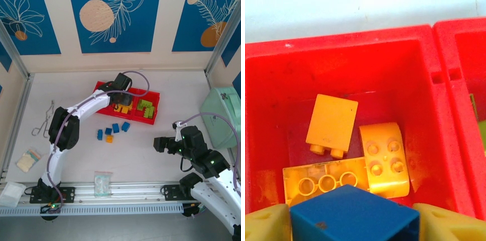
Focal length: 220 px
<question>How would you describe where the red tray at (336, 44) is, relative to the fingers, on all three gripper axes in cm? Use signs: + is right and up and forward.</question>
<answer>(-0.9, 6.3, 6.8)</answer>
